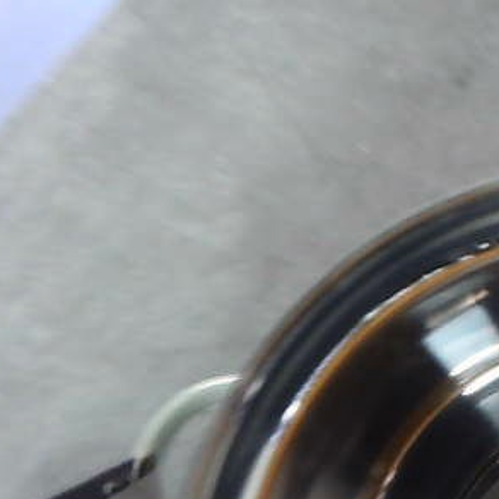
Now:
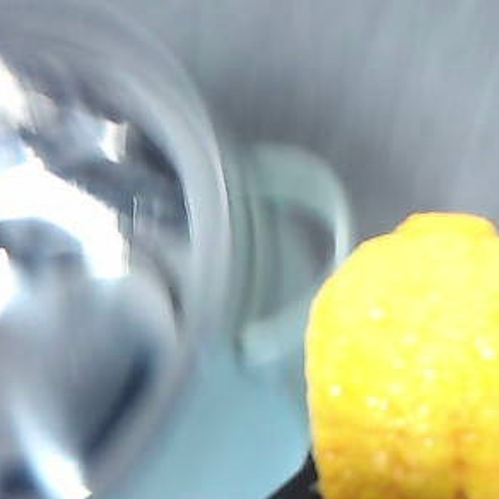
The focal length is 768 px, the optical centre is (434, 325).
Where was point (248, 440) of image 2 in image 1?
out of view
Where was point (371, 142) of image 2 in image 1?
out of view
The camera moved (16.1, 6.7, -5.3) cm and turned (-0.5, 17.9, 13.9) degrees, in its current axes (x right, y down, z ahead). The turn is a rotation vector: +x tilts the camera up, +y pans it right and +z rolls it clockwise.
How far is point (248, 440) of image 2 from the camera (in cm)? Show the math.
In image 1: out of view, so can't triangulate
Depth ~ 26.6 cm
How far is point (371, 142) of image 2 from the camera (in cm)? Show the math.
In image 1: out of view, so can't triangulate
Depth ~ 40.8 cm
